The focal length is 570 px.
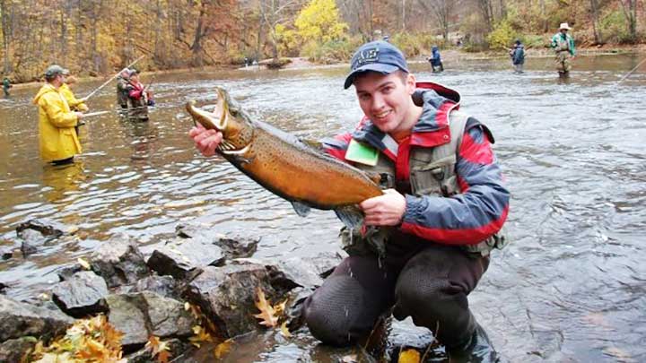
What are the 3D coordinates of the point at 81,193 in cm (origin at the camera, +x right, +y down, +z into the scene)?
(-370, 18, 864)

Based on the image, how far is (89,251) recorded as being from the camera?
598 cm

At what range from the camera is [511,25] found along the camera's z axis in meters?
48.8

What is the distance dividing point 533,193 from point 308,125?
308 inches

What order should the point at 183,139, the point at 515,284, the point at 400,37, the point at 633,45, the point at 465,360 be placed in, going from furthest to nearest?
the point at 400,37
the point at 633,45
the point at 183,139
the point at 515,284
the point at 465,360

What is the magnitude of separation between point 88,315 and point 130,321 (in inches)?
14.1

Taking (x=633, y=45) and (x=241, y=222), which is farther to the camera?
(x=633, y=45)

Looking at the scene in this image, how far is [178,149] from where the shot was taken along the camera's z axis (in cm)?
1217

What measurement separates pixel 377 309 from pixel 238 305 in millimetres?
1029

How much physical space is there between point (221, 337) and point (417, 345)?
4.35ft

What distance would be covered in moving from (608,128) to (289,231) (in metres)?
7.72

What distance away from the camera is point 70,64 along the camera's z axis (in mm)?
51156

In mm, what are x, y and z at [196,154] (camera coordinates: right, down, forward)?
(-2573, -545, 11453)

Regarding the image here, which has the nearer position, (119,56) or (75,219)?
(75,219)

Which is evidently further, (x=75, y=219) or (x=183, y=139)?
(x=183, y=139)

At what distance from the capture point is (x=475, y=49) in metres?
48.3

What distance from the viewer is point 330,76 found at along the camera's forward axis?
35594 mm

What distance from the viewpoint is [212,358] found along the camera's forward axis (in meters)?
3.62

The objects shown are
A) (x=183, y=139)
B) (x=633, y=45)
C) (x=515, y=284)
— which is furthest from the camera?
(x=633, y=45)

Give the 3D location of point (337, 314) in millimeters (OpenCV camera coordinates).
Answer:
(88, 792, 3369)

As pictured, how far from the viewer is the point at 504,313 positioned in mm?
4148

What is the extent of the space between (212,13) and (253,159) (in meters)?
72.7

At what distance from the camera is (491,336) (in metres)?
3.79
